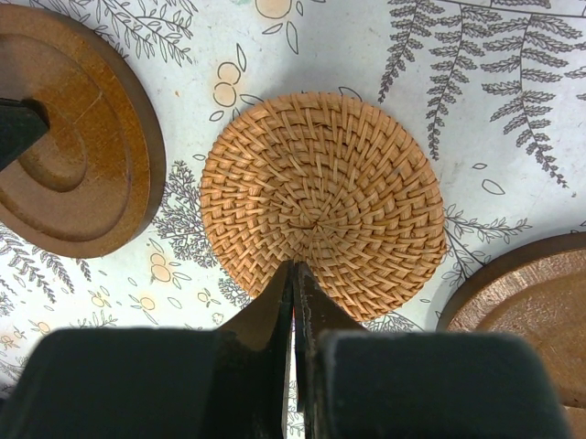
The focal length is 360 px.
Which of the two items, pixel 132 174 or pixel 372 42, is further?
pixel 132 174

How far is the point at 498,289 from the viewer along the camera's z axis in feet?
0.424

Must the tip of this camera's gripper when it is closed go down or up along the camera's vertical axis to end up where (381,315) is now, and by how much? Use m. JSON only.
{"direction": "down", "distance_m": 0.020}

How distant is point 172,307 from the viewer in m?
0.188

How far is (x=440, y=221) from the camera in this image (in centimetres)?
12.9

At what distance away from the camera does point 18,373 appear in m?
0.252

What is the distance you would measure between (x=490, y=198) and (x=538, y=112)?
31 millimetres

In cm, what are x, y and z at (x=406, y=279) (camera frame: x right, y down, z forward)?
(4.3, 2.2, 14.1)

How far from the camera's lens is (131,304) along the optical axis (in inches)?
7.67

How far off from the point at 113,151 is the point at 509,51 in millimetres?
150

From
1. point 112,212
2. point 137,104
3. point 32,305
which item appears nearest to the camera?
point 137,104

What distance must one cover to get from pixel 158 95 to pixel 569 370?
0.197 m

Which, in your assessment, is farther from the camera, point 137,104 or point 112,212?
point 112,212

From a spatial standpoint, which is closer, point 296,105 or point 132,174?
point 296,105

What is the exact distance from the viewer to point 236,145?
0.447 ft

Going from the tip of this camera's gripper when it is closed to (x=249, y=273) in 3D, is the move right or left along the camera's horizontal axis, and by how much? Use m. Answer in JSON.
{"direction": "left", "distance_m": 0.020}

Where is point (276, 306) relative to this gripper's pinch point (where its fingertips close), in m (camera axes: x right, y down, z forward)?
(-0.004, 0.003, -0.056)

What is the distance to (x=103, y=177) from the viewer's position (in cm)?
15.7

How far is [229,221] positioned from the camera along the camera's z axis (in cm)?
15.1

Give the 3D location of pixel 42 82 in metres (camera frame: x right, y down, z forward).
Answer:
(-0.104, -0.058, 0.145)

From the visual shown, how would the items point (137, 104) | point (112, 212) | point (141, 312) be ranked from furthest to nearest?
point (141, 312)
point (112, 212)
point (137, 104)

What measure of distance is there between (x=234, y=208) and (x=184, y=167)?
0.095 ft

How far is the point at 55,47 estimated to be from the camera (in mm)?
135

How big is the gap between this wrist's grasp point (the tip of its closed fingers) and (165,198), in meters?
0.067

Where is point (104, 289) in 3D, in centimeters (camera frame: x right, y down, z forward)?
(-10.5, 3.6, 19.6)

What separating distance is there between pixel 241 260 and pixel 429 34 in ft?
0.362

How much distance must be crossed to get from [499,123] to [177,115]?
11.9 centimetres
